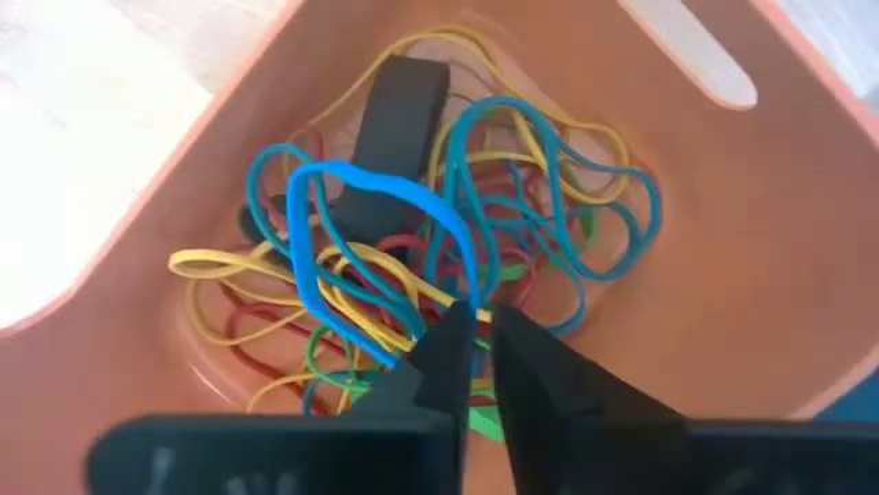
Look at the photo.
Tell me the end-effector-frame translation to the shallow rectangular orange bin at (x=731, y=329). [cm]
Estimate: 6.5 centimetres to the right, 0.5 centimetres down and 0.4 centimetres forward.

